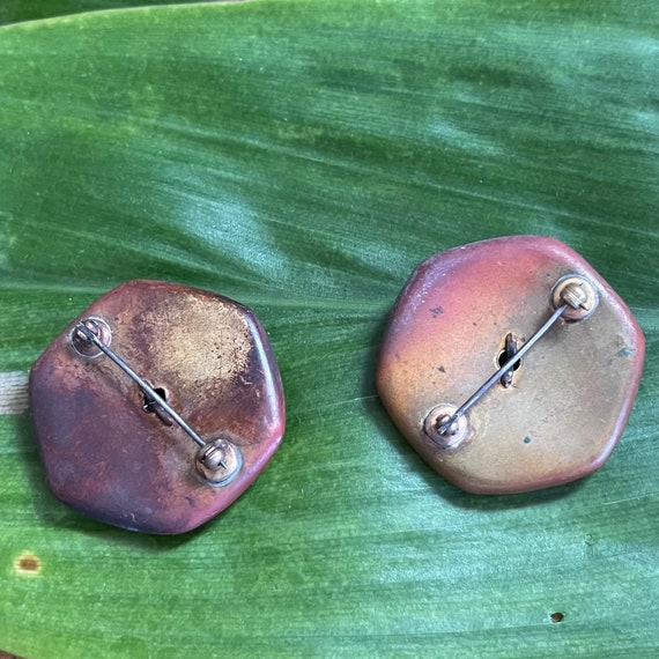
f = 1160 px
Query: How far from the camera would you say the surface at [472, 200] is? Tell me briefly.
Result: Around 16.4 cm.
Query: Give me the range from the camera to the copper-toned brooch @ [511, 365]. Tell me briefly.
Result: 15.6 cm, roughly.
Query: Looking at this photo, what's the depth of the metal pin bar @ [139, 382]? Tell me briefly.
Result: Estimated at 15.6 cm.
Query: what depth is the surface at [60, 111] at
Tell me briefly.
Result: Depth: 16.8 cm.
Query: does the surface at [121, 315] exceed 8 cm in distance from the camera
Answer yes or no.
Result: Yes
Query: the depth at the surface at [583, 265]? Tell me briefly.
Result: The camera is 15.8 cm from the surface at [583, 265].
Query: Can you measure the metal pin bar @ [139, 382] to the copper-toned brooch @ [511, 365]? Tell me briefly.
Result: Roughly 5.0 cm.
